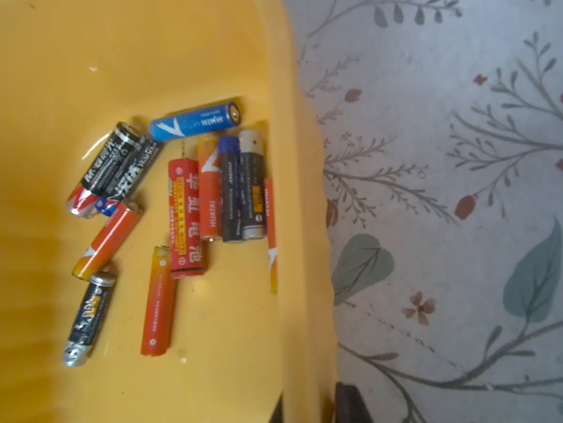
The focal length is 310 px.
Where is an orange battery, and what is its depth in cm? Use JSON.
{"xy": [115, 232], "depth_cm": 15.0}
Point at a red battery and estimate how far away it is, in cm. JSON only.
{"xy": [187, 256], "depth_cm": 13.3}
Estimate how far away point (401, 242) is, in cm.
12.0
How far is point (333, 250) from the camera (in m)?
0.128
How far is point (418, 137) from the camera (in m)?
0.123
